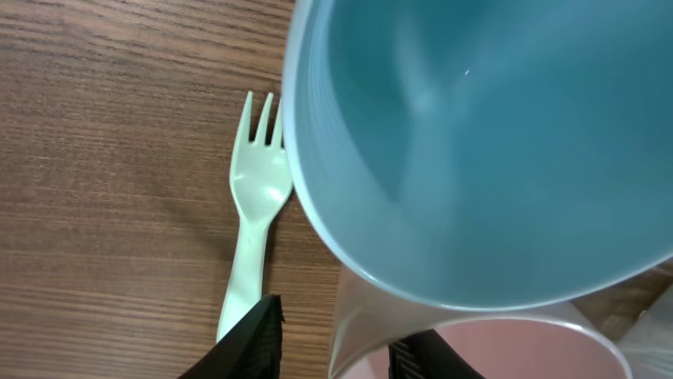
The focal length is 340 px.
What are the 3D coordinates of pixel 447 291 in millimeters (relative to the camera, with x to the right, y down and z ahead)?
(22, 20, 67)

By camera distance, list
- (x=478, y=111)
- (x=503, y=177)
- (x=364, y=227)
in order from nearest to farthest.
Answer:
(x=364, y=227) < (x=503, y=177) < (x=478, y=111)

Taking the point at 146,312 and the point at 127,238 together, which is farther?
the point at 146,312

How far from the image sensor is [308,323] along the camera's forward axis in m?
0.20

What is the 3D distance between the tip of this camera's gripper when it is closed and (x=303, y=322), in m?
0.11

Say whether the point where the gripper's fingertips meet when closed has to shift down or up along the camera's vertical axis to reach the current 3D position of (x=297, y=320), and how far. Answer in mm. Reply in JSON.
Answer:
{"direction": "down", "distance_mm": 40}

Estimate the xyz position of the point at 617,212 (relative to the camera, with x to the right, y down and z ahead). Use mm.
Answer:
(55, 4, 66)

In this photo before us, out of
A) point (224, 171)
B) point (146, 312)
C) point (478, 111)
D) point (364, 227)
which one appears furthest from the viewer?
point (146, 312)

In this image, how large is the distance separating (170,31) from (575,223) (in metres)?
0.13

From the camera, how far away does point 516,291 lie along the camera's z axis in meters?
0.07

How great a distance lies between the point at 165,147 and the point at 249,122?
3.6cm

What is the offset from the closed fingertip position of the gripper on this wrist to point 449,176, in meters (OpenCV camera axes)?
(0.032, -0.038, 0.001)

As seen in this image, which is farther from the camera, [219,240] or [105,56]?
[219,240]

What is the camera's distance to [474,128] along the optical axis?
0.351 ft

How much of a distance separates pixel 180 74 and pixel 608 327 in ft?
0.93

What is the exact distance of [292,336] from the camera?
201 mm

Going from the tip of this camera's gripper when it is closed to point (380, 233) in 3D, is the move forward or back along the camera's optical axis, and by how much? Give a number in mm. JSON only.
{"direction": "back", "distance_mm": 26}

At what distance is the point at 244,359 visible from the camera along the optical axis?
0.06 meters

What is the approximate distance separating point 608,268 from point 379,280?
0.141 ft

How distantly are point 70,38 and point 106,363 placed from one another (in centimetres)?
18.6

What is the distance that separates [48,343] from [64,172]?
0.12 m

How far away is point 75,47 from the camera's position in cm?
11.2

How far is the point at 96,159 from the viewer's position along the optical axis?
134mm

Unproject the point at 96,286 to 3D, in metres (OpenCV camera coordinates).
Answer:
(-0.121, 0.048, 0.170)

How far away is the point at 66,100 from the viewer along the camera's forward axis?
121mm

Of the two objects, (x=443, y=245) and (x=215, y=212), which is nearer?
(x=443, y=245)

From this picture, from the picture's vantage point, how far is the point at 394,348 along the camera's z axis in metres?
0.08
